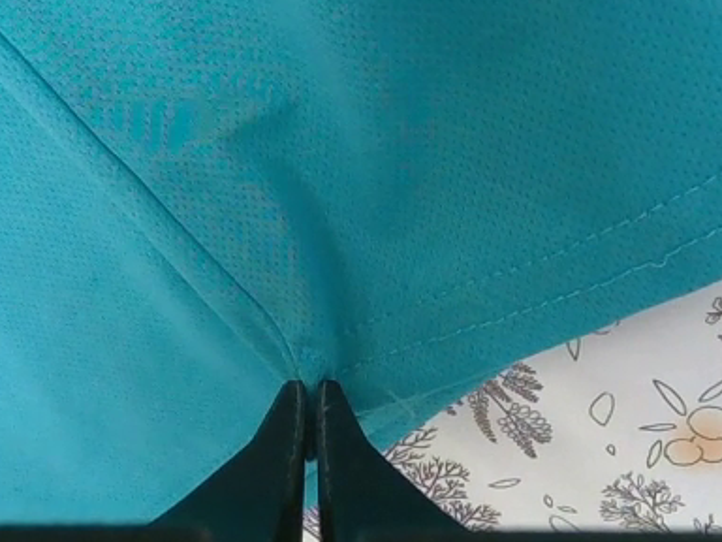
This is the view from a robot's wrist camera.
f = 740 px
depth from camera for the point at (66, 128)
That's 0.145 m.
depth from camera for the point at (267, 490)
That's 0.087 m.
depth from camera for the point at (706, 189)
That's 0.125 m.
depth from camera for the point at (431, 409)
That's 0.155 m.
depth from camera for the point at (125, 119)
That's 0.141 m.
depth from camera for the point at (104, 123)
That's 0.142 m.
